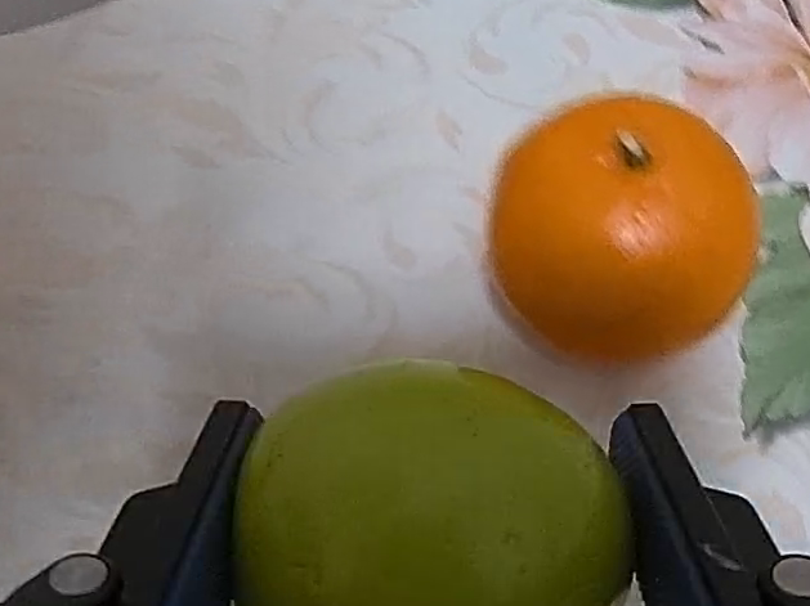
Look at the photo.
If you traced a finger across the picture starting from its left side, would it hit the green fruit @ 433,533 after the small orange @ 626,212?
No.
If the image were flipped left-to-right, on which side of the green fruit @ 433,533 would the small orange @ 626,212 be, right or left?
Left.
